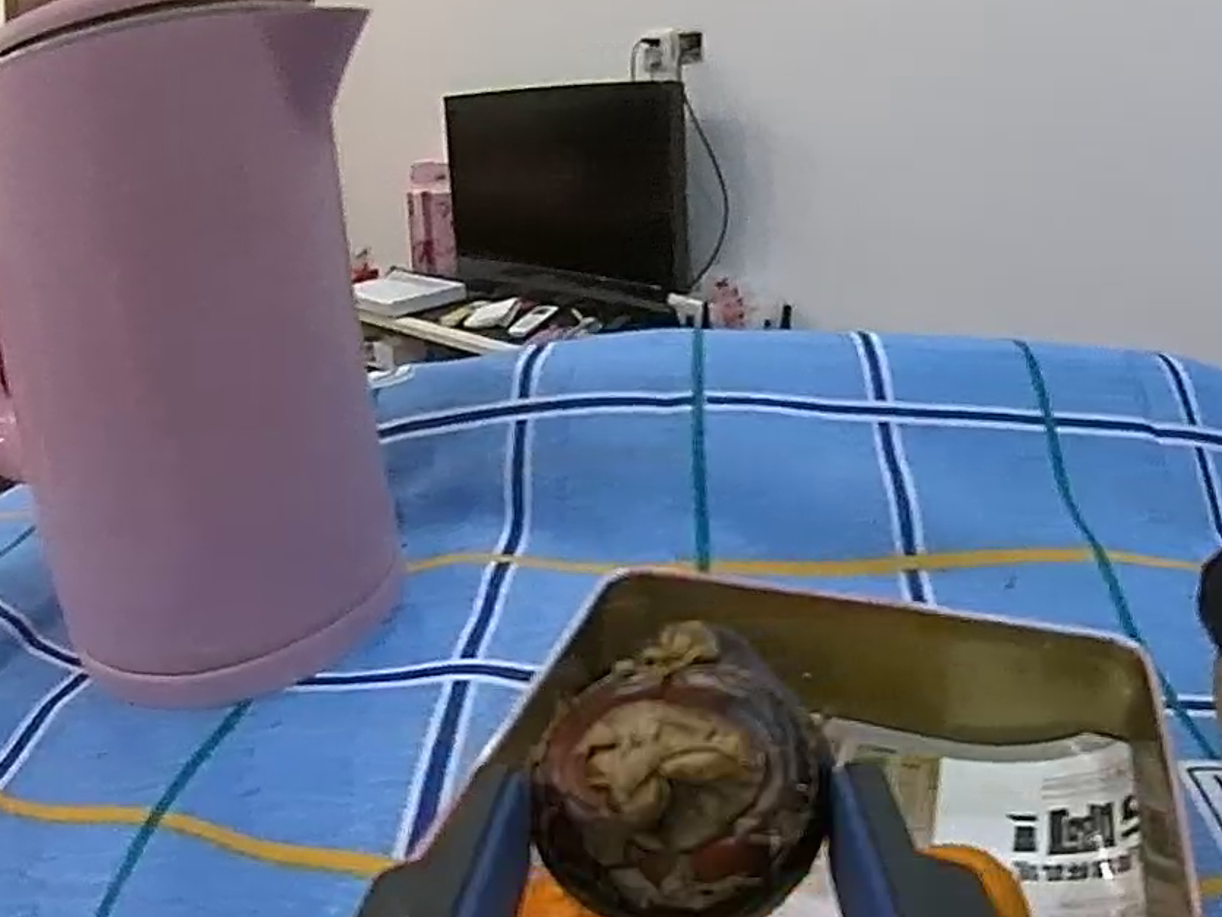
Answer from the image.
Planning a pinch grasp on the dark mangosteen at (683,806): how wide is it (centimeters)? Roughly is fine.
Somewhere near 4 cm.
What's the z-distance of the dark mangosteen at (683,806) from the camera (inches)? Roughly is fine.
Depth: 4 in.
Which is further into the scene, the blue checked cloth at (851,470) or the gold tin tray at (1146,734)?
the blue checked cloth
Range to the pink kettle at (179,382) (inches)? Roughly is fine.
Maybe 9 in.
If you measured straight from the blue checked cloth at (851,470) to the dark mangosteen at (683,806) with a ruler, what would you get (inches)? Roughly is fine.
Approximately 10 in.
